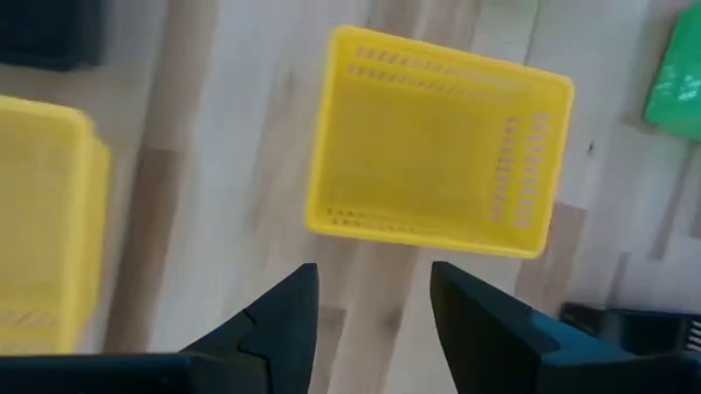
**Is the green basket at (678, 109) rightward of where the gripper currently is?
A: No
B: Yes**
B

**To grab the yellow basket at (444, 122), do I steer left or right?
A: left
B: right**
B

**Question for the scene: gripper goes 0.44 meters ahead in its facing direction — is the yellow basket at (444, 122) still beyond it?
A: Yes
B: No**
B

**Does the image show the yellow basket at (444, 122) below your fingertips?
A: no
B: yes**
A

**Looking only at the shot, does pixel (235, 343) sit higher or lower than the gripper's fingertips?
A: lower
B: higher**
A

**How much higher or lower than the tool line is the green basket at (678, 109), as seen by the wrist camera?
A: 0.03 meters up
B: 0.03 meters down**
A

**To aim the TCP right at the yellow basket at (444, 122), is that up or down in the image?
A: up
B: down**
A

